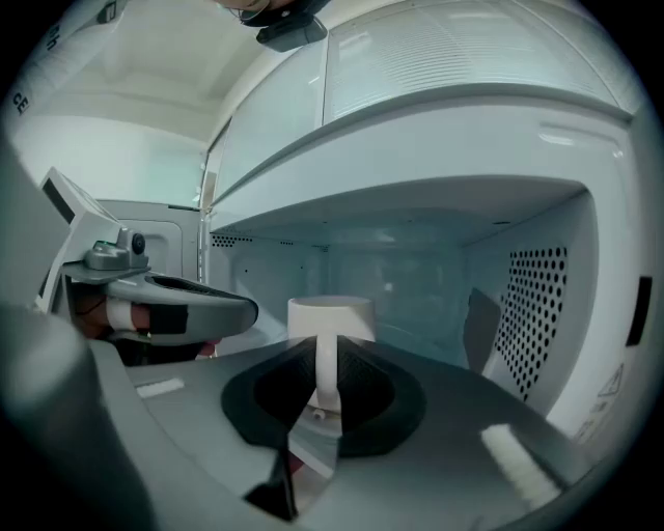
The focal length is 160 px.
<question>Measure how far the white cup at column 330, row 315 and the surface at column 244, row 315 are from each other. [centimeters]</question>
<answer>6.2 centimeters.</answer>
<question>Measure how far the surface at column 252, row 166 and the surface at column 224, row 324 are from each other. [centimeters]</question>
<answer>95.8 centimeters.</answer>
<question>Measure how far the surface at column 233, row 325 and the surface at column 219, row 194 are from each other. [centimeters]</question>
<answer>146.7 centimeters.</answer>
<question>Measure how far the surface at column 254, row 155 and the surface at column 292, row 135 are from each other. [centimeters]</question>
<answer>34.1 centimeters.</answer>
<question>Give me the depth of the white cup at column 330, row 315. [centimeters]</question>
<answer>10.8 centimeters.</answer>
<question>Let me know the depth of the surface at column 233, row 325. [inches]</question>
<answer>3.6 inches.</answer>
